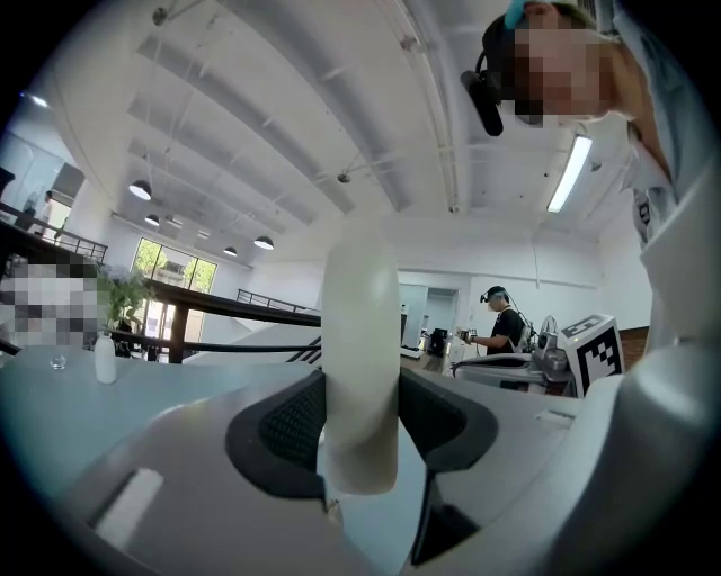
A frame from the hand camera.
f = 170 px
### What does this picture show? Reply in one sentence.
A fisheye view from a gripper holding a pale, rounded object in a bright, white-ceilinged room, with a table on the left and people wearing headgear on the right.

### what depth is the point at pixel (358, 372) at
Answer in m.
0.08 meters.

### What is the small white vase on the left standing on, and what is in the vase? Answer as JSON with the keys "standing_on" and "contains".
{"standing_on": "table", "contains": "flowers with green leaves"}

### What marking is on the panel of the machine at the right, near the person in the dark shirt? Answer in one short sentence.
It has a black and white blocky square marker, like a fiducial tag.

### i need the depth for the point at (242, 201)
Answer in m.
4.09 meters.

